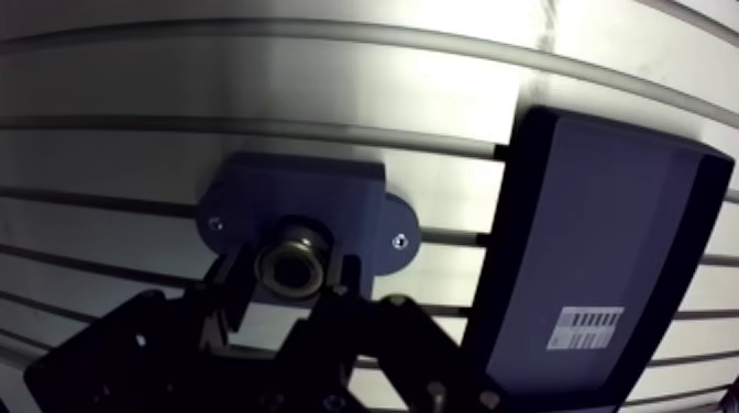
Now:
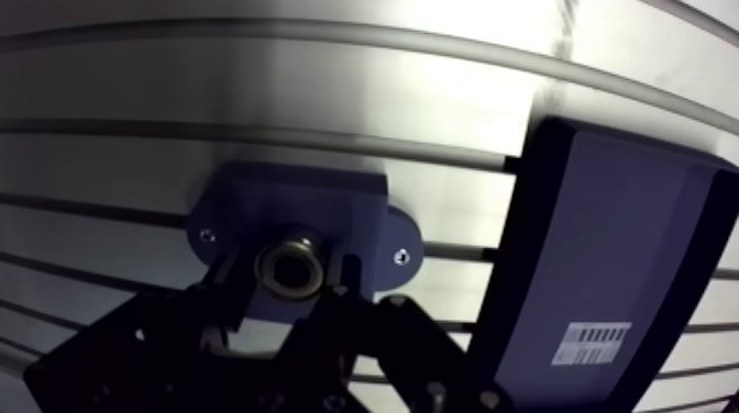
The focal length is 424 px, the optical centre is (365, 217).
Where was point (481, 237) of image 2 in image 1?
[474, 223]
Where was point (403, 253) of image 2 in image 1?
[401, 237]
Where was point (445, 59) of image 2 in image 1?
[436, 54]
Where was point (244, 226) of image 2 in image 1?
[249, 212]
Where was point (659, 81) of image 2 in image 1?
[641, 71]
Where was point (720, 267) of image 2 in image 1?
[709, 253]
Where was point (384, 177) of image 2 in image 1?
[382, 166]
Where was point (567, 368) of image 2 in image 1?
[562, 353]
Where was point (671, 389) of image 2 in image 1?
[665, 377]
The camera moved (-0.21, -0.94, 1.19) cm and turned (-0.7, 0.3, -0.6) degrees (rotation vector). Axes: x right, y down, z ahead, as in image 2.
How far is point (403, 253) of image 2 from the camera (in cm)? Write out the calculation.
Same point in image 1: (401, 237)
Lens distortion: small
Without the rotation = (401, 237) rotated by (0.7, -0.3, 0.6) degrees = (399, 232)
Disparity in y = 232 − 253 = -21 px
Pixels from centre = 232 − 217 = 15 px
Depth = (focal length × move down − pixels from centre × move ahead) / disparity = (424 × (-0.94) − 15 × 1.19) / (-21) = (-398.56 − 17.85) / (-21) = -416.41 / (-21) = 19.8 cm
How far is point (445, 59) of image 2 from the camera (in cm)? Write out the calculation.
Same point in image 1: (436, 54)
Lens distortion: too large to triangulate
Depth ≈ 17.0 cm
